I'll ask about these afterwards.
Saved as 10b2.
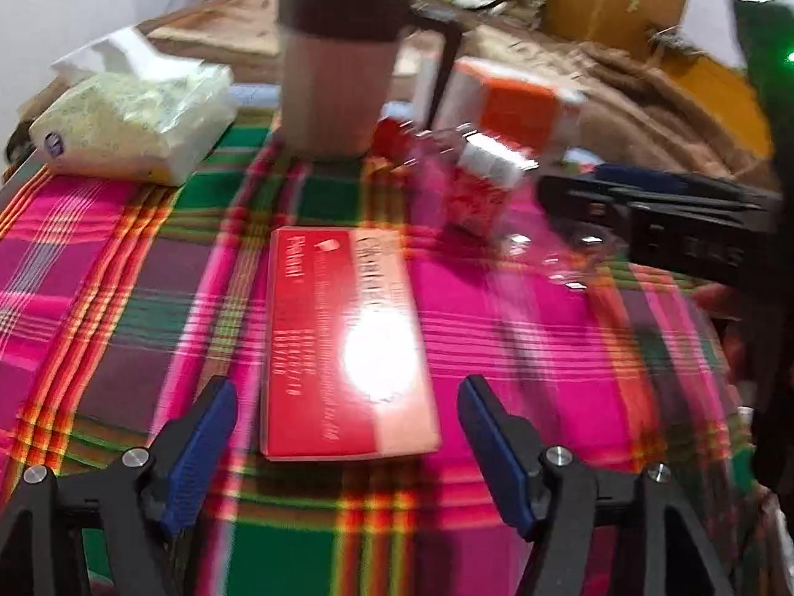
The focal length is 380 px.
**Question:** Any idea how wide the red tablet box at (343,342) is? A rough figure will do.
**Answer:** 6 centimeters

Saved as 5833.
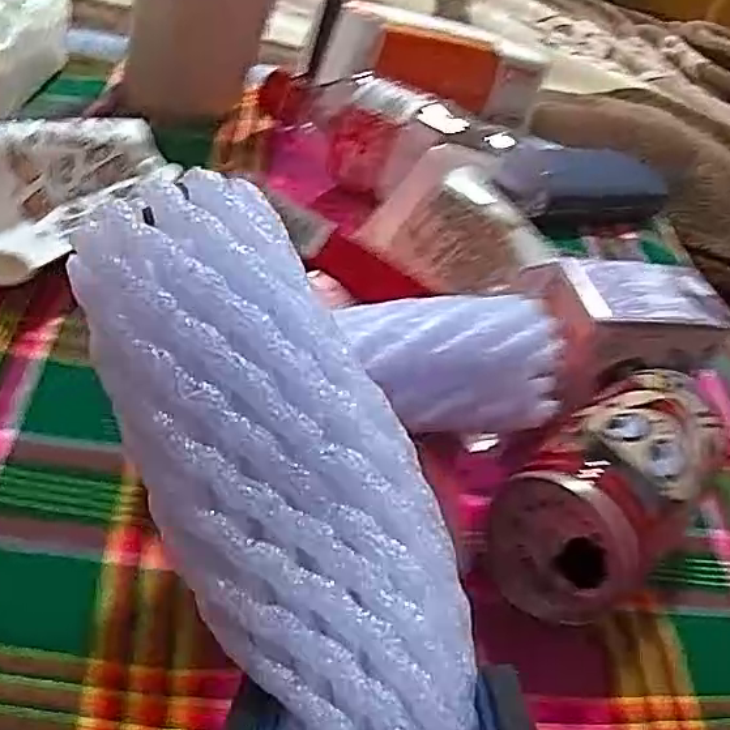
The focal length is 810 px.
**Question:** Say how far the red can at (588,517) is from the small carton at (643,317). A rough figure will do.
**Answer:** 10 centimeters

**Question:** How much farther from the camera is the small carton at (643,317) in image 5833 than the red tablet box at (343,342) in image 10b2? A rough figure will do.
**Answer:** 13 centimeters

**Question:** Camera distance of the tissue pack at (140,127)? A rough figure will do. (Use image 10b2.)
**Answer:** 18 centimeters

